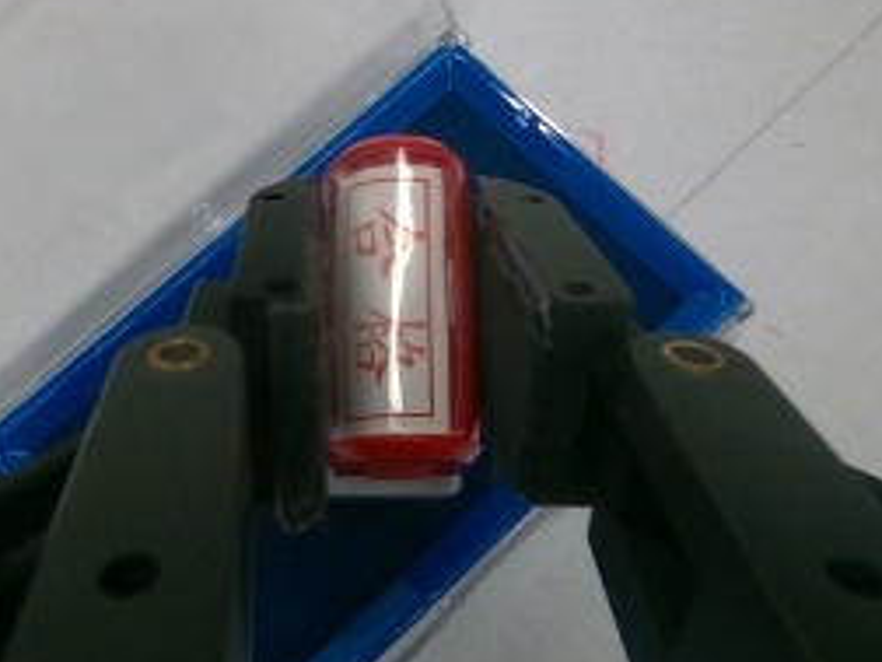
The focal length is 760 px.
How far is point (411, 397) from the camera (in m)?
0.10
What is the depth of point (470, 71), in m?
0.16
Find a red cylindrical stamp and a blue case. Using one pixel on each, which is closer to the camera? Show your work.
Red cylindrical stamp: at (397, 201), depth ≈ 10.6 cm
Blue case: at (355, 576), depth ≈ 14.1 cm
Compare the depths: 10.6 < 14.1
Closer: red cylindrical stamp
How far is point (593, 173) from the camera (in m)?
0.16
